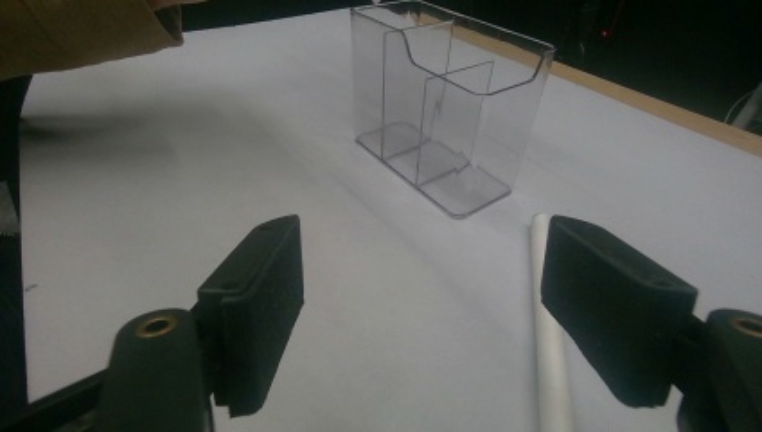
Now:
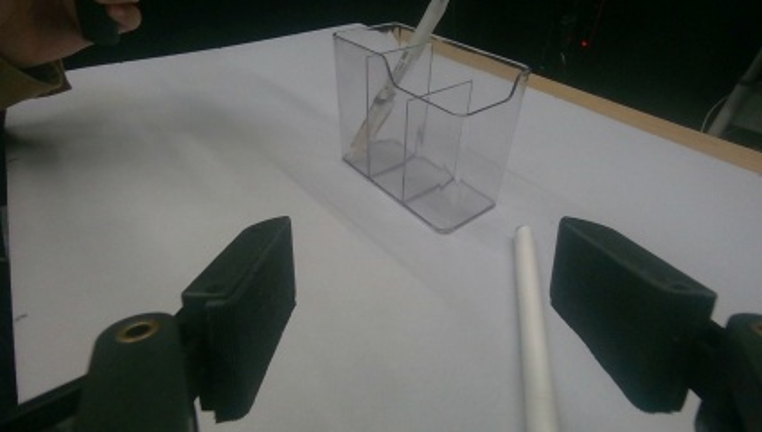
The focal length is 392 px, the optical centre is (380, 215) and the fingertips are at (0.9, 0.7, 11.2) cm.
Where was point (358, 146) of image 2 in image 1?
[372, 128]
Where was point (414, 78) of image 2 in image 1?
[433, 56]
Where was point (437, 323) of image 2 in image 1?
[449, 310]
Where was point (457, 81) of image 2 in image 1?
[478, 61]
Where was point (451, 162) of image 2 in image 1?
[468, 148]
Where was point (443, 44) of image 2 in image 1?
[463, 24]
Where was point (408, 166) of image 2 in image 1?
[423, 150]
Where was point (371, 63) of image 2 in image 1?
[389, 40]
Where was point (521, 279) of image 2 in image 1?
[537, 268]
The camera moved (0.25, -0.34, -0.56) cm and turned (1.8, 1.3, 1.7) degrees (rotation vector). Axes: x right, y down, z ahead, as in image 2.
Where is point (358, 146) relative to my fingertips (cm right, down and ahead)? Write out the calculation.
Match in image 1: (372, 128)
Lens distortion: small
With the camera's turn undone = (372, 128) rotated by (-1.8, -1.3, -1.7) degrees = (361, 141)
Disparity in y = 141 - 146 = -5 px, too small to triangulate
Estimated depth ≈ 30.3 cm
Right of the camera = (x - centre x) * depth / focal length = (358 - 380) * 30.3 / 392 = -1.7 cm
Down from the camera = (y - centre y) * depth / focal length = (146 - 215) * 30.3 / 392 = -5.3 cm
From the fingertips = (right, down, depth) - fingertips = (-1.7, -5.3, 30.3) - (0.9, 0.7, 11.2) = (-2.6, -6.0, 19.1) cm
Between the fingers? no
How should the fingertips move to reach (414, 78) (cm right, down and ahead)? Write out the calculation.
Match in image 1: (433, 56)
Lens distortion: small
With the camera's turn undone = (433, 56) rotated by (-1.8, -1.3, -1.7) degrees = (419, 69)
Disparity in y = 69 - 78 = -9 px, too small to triangulate
Estimated depth ≈ 29.0 cm
Right of the camera = (x - centre x) * depth / focal length = (414 - 380) * 29.0 / 392 = 2.5 cm
Down from the camera = (y - centre y) * depth / focal length = (78 - 215) * 29.0 / 392 = -10.1 cm
From the fingertips = (right, down, depth) - fingertips = (2.5, -10.1, 29.0) - (0.9, 0.7, 11.2) = (1.6, -10.8, 17.8) cm
Between the fingers? no
